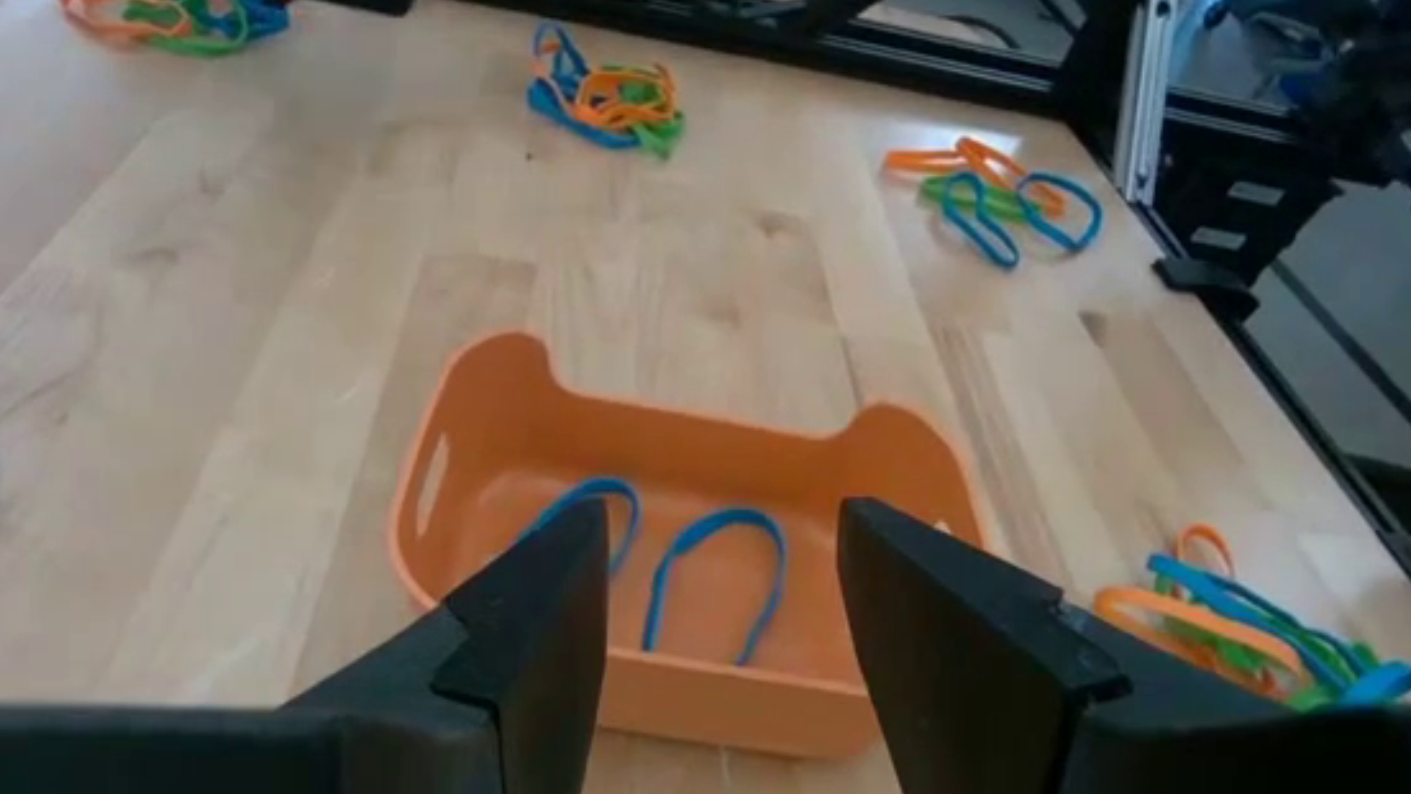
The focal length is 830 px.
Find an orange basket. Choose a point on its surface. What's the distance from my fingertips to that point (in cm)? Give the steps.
Where the fingertips would meet: at (726, 550), depth ≈ 11.0 cm
Orange basket: at (521, 436), depth ≈ 27.0 cm
Ahead = object depth - fingertip depth = 27.0 - 11.0 = 16.0 cm
Right of the fingertips ≈ -5.2 cm
Down from the fingertips ≈ -0.9 cm
Total distance = √(ahead² + right² + down²) = √(16.0² + (-5.2)² + (-0.9)²) = 16.8 cm
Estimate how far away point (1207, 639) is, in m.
0.279
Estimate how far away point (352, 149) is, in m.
0.406
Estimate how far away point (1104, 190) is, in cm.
55.0
